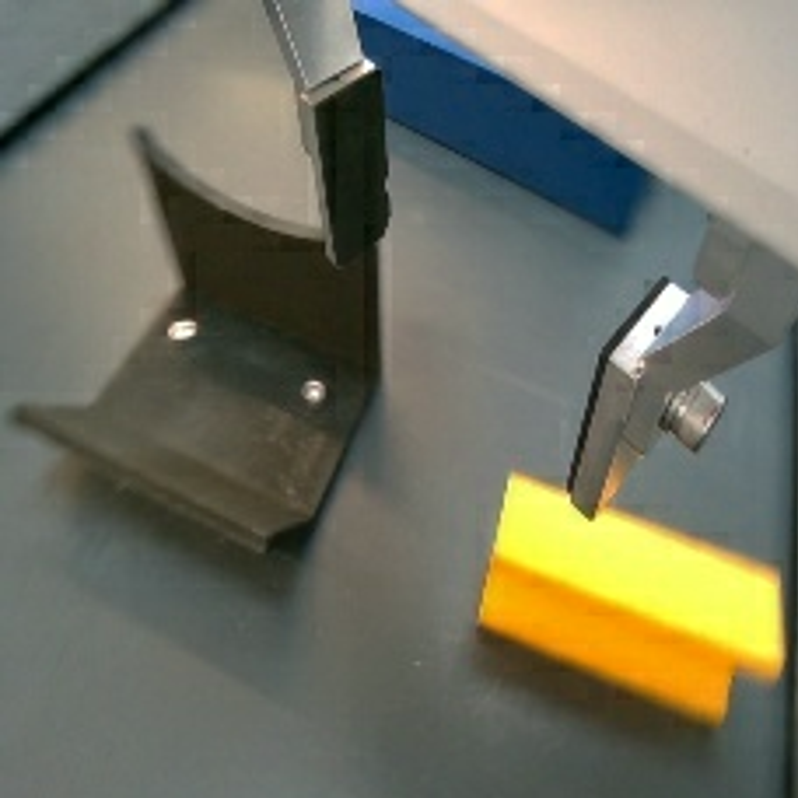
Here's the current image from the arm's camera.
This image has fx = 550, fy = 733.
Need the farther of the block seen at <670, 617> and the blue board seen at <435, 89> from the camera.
blue board
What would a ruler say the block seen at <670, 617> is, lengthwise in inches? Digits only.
3.9
